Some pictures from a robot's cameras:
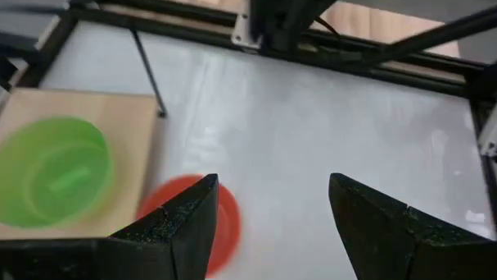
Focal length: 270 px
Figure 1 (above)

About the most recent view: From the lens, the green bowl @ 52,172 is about 30.7cm away.
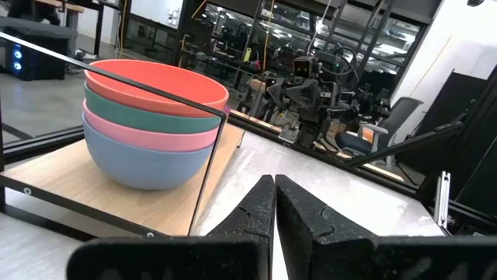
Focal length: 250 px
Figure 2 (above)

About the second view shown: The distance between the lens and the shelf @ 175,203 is 29.1cm.
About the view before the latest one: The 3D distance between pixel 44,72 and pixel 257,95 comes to 34.2cm.
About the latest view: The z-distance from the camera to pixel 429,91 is 417.9cm.
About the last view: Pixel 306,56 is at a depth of 62.5cm.
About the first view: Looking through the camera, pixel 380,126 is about 44.6cm away.
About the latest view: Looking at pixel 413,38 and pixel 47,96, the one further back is pixel 413,38.
